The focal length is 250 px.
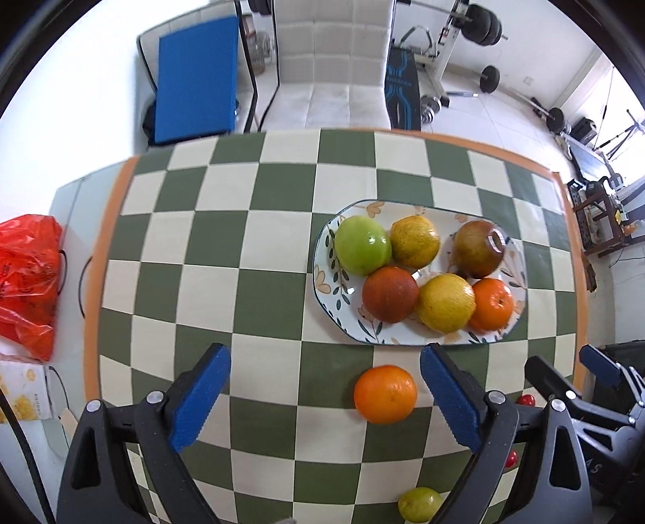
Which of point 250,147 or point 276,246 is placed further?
point 250,147

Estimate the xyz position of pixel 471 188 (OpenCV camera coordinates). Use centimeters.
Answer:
(21.8, -11.1, 30.6)

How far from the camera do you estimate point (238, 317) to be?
0.26 m

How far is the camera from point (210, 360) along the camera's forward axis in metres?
0.09

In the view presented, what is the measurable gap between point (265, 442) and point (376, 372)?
155mm

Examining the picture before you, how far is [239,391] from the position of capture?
241 millimetres

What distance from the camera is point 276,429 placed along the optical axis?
0.752 ft

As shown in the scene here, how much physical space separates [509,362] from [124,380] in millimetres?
533

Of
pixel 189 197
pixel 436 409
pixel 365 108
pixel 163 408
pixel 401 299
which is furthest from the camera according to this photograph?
pixel 365 108

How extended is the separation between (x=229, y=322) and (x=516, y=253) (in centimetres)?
36.9

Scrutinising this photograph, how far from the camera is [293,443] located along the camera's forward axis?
225 millimetres

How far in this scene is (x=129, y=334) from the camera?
0.25m

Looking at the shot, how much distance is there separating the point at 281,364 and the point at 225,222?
0.18 meters

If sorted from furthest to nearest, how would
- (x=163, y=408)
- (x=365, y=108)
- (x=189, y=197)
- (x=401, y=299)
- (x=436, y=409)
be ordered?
(x=365, y=108), (x=189, y=197), (x=436, y=409), (x=401, y=299), (x=163, y=408)

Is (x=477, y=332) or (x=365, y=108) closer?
(x=477, y=332)

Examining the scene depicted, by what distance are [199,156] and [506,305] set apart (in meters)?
0.45

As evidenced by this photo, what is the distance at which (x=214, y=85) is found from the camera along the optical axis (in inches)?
22.81

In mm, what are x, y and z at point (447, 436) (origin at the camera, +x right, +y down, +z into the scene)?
(156, 213, 222)

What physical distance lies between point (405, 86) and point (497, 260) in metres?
1.37

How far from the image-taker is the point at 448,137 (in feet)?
1.11

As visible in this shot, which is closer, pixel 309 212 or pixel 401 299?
pixel 401 299

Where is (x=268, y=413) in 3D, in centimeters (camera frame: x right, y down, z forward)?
(-6.1, 16.8, 23.4)

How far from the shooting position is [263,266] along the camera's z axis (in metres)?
0.28
